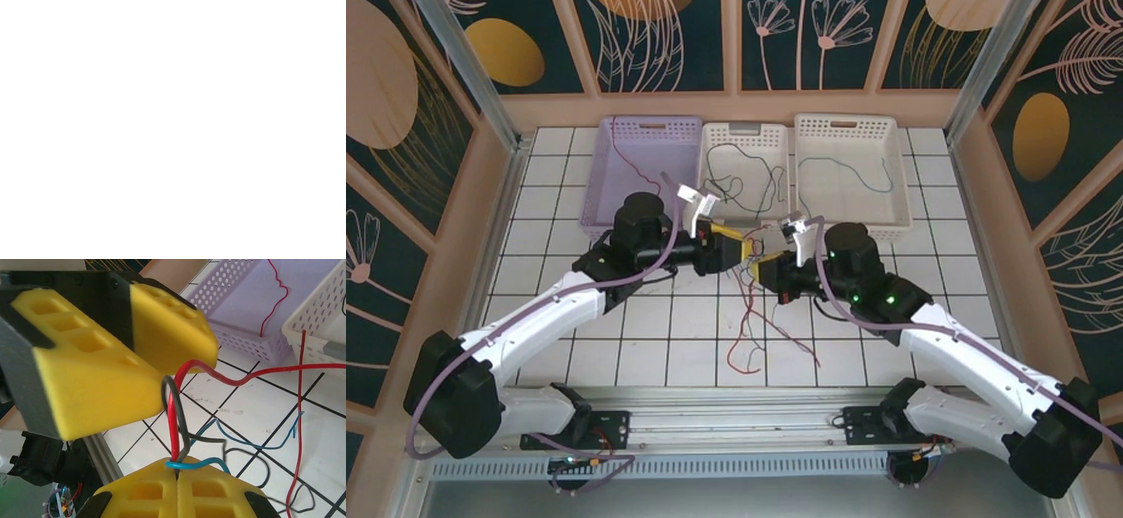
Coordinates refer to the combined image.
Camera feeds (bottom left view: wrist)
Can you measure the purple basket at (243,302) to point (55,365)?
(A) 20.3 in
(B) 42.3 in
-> (A) 20.3 in
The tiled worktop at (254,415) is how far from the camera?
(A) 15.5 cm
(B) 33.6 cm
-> (B) 33.6 cm
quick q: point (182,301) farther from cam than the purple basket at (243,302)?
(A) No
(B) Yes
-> (A) No
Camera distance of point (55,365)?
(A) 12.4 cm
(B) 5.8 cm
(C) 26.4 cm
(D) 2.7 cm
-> (B) 5.8 cm
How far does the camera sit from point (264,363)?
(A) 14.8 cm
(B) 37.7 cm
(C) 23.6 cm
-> (B) 37.7 cm
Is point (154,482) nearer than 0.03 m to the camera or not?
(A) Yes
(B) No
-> (B) No
